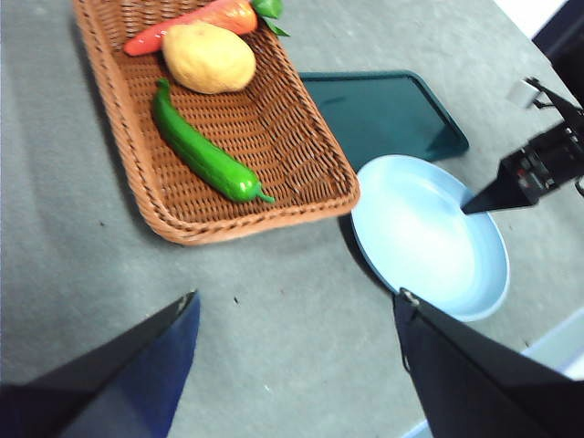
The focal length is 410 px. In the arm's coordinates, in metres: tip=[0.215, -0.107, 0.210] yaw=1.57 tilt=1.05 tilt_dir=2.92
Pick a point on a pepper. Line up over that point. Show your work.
Pepper: at (203, 155)
Where the gripper would land: (195, 427)
Offset right in the image ≈ -0.030 m
Offset up in the image ≈ 0.203 m
Image right, in the arm's axes = (cos(yaw), sin(yaw)) = (cos(1.57), sin(1.57)) = (0.001, 1.000)
Image up, in the arm's axes = (-sin(yaw), cos(yaw)) = (-1.000, 0.001)
Move = offset right × image right + offset up × image up = -0.030 × (0.001, 1.000) + 0.203 × (-1.000, 0.001) = (-0.203, -0.030) m
Goal = tip + move = (0.215, -0.107) + (-0.203, -0.030) = (0.012, -0.137) m
Distance to move = √((-0.203)² + (-0.030)²) = 0.205 m
Lined up before moving (within 0.02 m)? 0.205 ≥ 0.02, so no
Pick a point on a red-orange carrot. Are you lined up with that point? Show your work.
Red-orange carrot: at (225, 15)
Where the gripper would land: (195, 427)
Offset right in the image ≈ -0.035 m, after correcting for the viewing angle (in raw pixels, the point is right of the landing spot)
Offset up in the image ≈ 0.364 m
Image right, in the arm's axes = (cos(yaw), sin(yaw)) = (cos(1.57), sin(1.57)) = (0.001, 1.000)
Image up, in the arm's axes = (-sin(yaw), cos(yaw)) = (-1.000, 0.001)
Move = offset right × image right + offset up × image up = -0.035 × (0.001, 1.000) + 0.364 × (-1.000, 0.001) = (-0.364, -0.035) m
Goal = tip + move = (0.215, -0.107) + (-0.364, -0.035) = (-0.149, -0.142) m
Distance to move = √((-0.364)² + (-0.035)²) = 0.366 m
Lined up (within 0.02 m)? 0.366 ≥ 0.02, so no
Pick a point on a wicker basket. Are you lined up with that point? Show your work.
Wicker basket: at (315, 147)
Where the gripper would land: (195, 427)
Offset right in the image ≈ 0.075 m
Offset up in the image ≈ 0.249 m
Image right, in the arm's axes = (cos(yaw), sin(yaw)) = (cos(1.57), sin(1.57)) = (0.001, 1.000)
Image up, in the arm's axes = (-sin(yaw), cos(yaw)) = (-1.000, 0.001)
Move = offset right × image right + offset up × image up = 0.075 × (0.001, 1.000) + 0.249 × (-1.000, 0.001) = (-0.249, 0.075) m
Goal = tip + move = (0.215, -0.107) + (-0.249, 0.075) = (-0.034, -0.032) m
Distance to move = √((-0.249)² + 0.075²) = 0.260 m
Lined up (within 0.02 m)? 0.260 ≥ 0.02, so no
